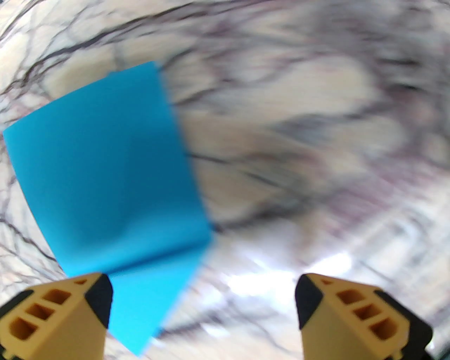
Question: Project the fingertip-to-blue paper at pixel x=100, y=164 vector onto the approach axis: how long is it? Roughly is fine.
Answer: 4cm

Question: Is the tool tip left of the blue paper at pixel x=100, y=164? Answer yes or no.
Answer: No

